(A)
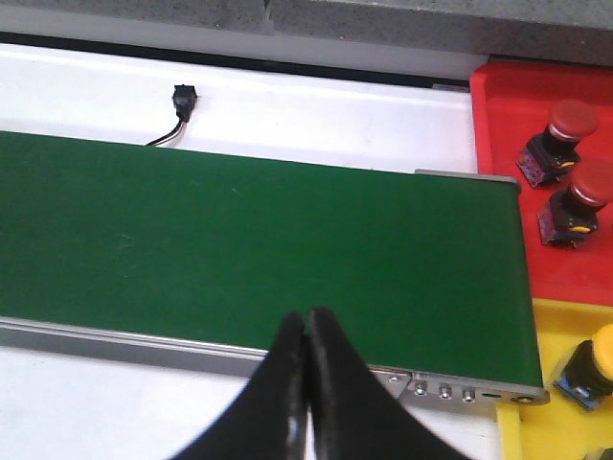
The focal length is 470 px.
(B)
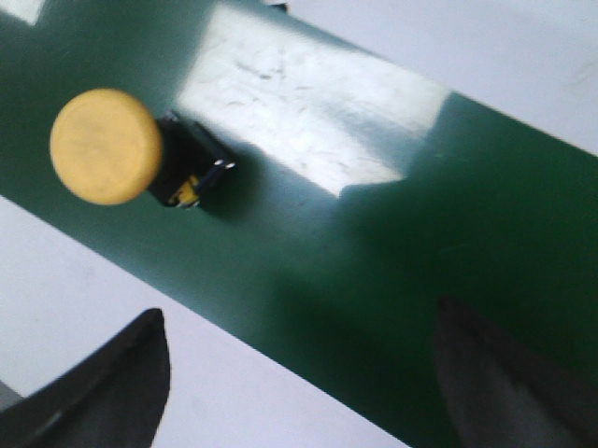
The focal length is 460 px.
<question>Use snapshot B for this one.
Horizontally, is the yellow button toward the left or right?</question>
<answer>left</answer>
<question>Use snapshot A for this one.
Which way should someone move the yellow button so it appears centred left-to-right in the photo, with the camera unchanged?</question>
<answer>left</answer>
